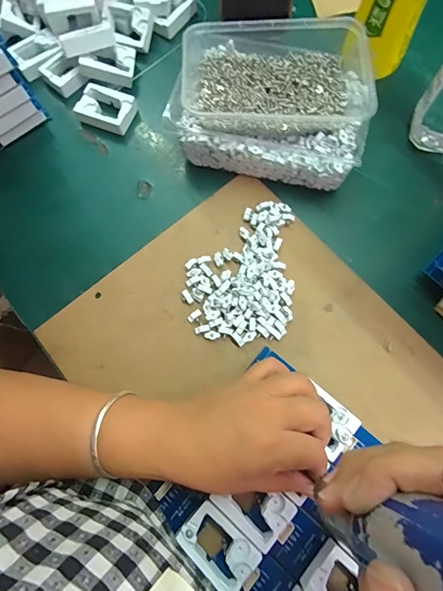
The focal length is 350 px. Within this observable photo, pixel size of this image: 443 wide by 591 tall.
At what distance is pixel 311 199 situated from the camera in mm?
354

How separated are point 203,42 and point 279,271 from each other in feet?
0.796

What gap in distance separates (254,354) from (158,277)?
4.54 inches

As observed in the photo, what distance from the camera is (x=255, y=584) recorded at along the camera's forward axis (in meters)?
0.263

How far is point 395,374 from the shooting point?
0.304 m

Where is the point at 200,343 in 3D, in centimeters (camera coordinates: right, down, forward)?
(-1.9, 4.3, 32.0)

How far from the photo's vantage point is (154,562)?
0.190 meters

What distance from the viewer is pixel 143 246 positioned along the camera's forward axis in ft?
1.139

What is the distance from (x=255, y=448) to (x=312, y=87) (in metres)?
0.325

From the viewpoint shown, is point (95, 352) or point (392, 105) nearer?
point (95, 352)

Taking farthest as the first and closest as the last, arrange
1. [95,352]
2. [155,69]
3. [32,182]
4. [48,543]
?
1. [155,69]
2. [32,182]
3. [95,352]
4. [48,543]

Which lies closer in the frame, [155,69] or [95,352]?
[95,352]

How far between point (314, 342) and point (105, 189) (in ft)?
0.853

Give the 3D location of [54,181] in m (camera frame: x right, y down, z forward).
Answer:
(-0.174, -0.119, 0.367)

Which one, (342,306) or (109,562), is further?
(342,306)

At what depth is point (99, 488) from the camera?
0.269 metres

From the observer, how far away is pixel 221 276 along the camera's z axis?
32.7cm

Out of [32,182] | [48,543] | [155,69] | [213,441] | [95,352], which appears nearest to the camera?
[48,543]

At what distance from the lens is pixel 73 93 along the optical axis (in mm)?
398

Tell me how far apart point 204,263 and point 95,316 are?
11.3cm

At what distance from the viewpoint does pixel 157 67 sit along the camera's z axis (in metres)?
0.416

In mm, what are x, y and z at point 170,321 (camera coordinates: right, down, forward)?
(-47, 24, 325)

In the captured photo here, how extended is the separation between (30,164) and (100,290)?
0.169m
